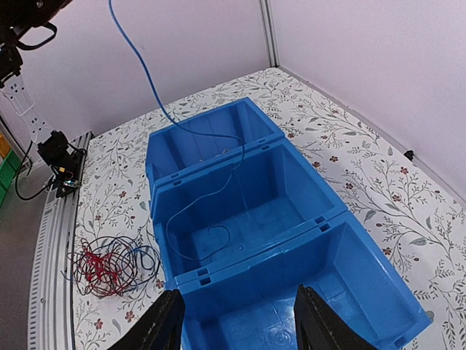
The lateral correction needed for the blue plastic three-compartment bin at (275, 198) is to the right.
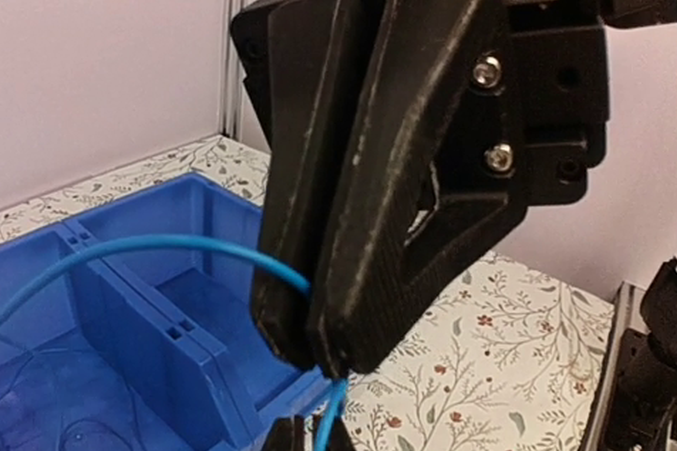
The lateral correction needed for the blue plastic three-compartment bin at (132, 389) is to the left.
